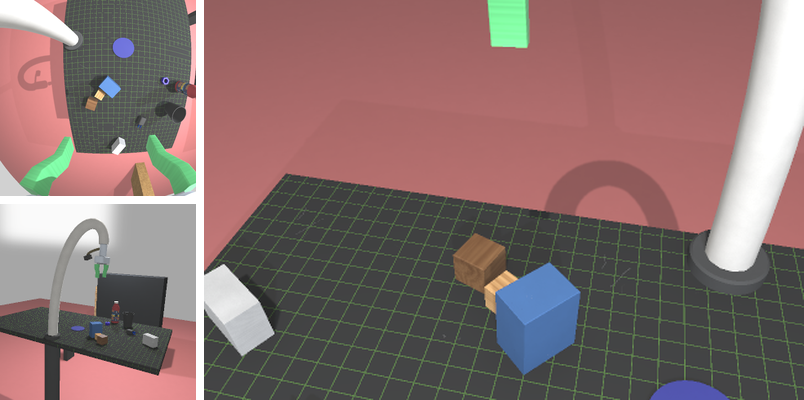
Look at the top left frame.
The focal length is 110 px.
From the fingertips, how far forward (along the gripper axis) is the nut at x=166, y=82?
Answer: It's 35.2 centimetres.
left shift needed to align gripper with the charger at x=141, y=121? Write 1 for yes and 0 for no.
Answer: 0
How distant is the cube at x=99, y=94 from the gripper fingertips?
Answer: The gap is 32.7 centimetres.
